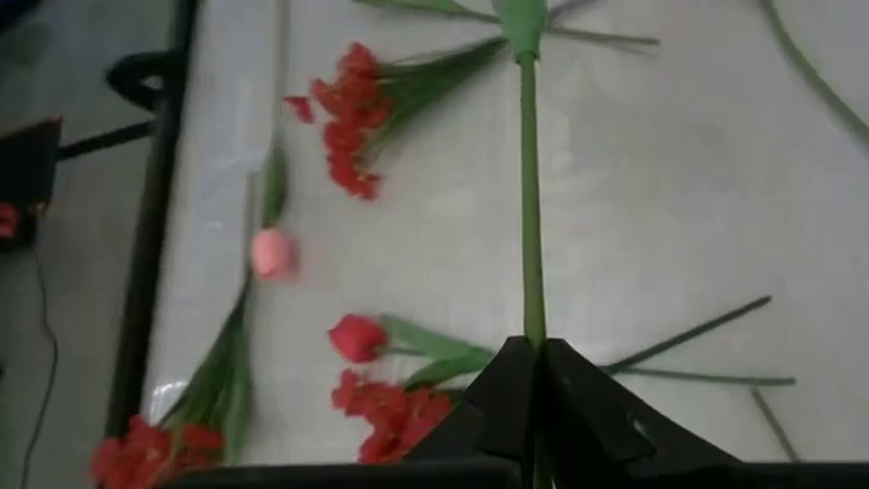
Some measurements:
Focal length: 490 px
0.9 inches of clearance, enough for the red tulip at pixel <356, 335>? no
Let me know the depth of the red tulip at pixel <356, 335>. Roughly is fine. Roughly 15 inches from the viewpoint.
